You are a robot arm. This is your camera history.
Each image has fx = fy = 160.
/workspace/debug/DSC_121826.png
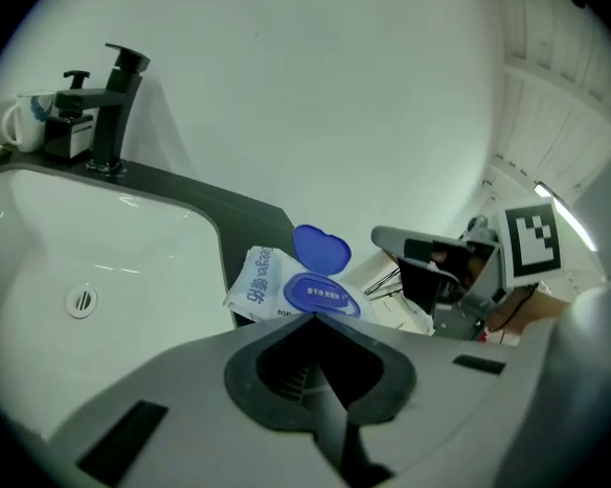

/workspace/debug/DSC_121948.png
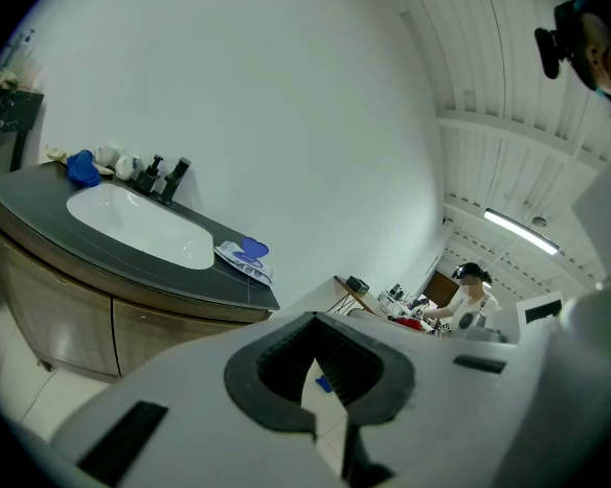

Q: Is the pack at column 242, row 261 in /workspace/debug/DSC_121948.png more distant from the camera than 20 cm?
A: Yes
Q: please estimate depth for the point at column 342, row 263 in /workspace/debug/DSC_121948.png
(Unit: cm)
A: 134.4
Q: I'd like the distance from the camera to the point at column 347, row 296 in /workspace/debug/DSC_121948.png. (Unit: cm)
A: 162.2
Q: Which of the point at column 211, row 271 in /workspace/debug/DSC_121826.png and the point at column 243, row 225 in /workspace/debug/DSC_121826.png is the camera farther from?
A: point at column 243, row 225 in /workspace/debug/DSC_121826.png
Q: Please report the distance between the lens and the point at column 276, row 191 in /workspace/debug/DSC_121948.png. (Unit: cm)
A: 74.0
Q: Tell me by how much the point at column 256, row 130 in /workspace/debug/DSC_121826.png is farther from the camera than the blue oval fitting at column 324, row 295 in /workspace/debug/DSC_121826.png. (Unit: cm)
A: 6.9
